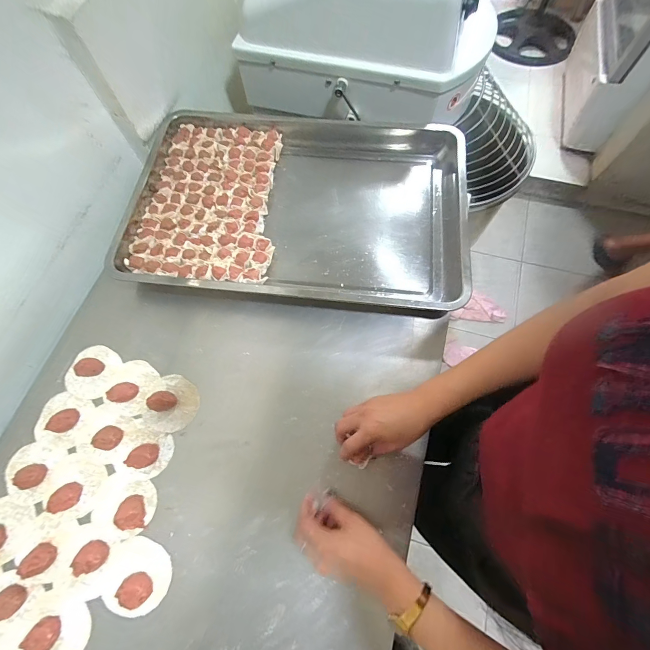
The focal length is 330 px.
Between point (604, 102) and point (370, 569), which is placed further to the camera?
point (604, 102)

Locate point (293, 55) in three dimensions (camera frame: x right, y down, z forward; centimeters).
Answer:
(-6.3, -53.5, 65.9)

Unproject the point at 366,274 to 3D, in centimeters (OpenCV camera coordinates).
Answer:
(7.1, -8.7, 56.6)

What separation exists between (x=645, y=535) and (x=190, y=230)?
0.630 m

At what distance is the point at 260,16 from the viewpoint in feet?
2.539

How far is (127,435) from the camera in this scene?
0.484 meters

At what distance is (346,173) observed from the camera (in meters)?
0.657

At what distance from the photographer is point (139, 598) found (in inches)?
15.81

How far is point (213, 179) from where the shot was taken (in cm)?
62.3

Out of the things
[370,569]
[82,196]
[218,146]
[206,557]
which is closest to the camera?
[370,569]

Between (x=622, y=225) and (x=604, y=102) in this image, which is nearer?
(x=604, y=102)

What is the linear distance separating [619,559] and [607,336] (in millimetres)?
107

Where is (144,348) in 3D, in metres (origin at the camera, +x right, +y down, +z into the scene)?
(-0.291, 0.038, 0.533)

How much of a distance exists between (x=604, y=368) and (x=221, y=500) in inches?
17.91

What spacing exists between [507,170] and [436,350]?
0.566m

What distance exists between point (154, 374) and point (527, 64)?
7.371 feet

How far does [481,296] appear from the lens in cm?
137.1

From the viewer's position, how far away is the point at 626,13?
150.8 centimetres

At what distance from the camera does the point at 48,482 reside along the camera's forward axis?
0.463 meters

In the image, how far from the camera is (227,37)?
0.785 meters

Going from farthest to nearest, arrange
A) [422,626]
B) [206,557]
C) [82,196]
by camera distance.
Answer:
[82,196]
[206,557]
[422,626]

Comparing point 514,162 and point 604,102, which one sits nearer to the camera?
point 514,162

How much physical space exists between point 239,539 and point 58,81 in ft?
2.345
